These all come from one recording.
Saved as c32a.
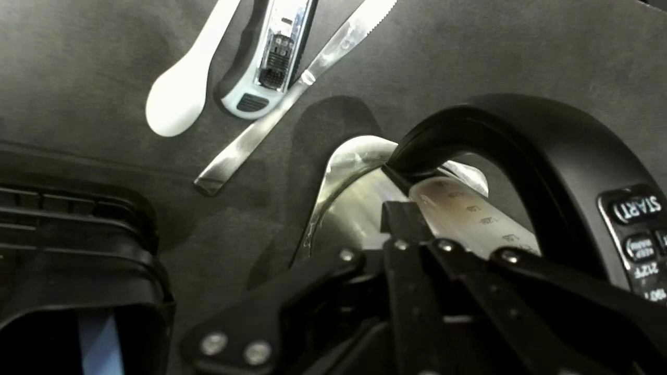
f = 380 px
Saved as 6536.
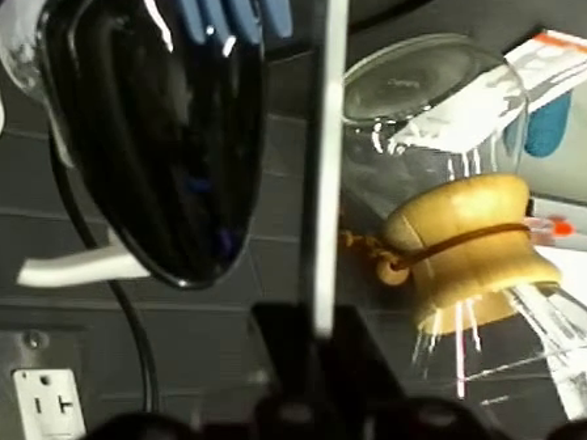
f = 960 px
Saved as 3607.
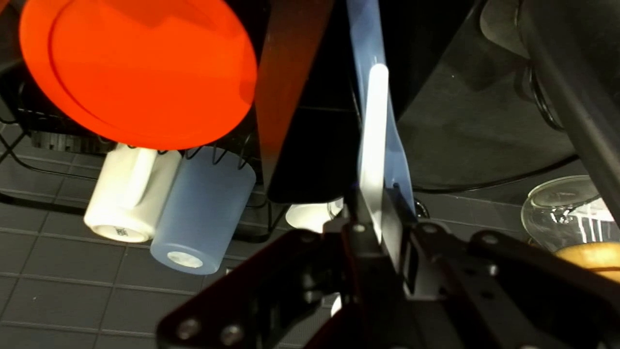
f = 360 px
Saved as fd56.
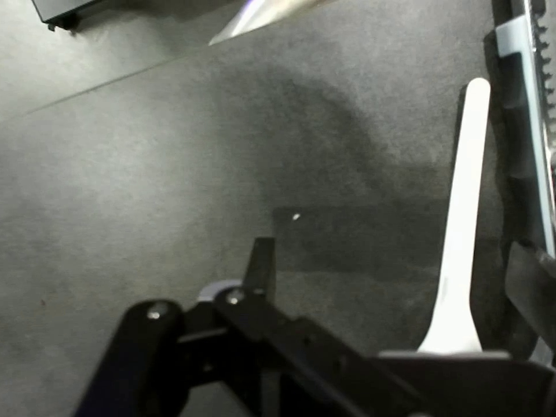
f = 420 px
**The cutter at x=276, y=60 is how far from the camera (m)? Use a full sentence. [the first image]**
The camera is separated from the cutter at x=276, y=60 by 0.244 meters.

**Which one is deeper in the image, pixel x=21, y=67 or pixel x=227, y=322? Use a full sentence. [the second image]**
Between pixel x=227, y=322 and pixel x=21, y=67, the more distant from the lens is pixel x=227, y=322.

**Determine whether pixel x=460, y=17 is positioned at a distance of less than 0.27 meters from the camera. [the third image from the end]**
No

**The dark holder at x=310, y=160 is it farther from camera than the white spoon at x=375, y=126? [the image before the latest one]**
Yes

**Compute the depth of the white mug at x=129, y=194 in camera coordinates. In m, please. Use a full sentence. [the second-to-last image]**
By my estimate, the white mug at x=129, y=194 is 0.343 meters from the camera.

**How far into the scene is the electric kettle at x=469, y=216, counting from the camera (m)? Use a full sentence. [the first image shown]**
The picture puts the electric kettle at x=469, y=216 at a depth of 0.208 meters.

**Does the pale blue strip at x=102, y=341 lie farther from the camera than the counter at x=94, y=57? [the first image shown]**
No

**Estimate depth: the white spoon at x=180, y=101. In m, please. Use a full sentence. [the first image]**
By my estimate, the white spoon at x=180, y=101 is 0.256 meters from the camera.

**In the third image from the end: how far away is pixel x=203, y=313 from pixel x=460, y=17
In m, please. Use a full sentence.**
The segment joining pixel x=460, y=17 and pixel x=203, y=313 has a length of 0.245 meters.

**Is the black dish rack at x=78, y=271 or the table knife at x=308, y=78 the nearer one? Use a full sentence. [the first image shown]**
Looking at the black dish rack at x=78, y=271 and the table knife at x=308, y=78, the camera sits closer to the black dish rack.

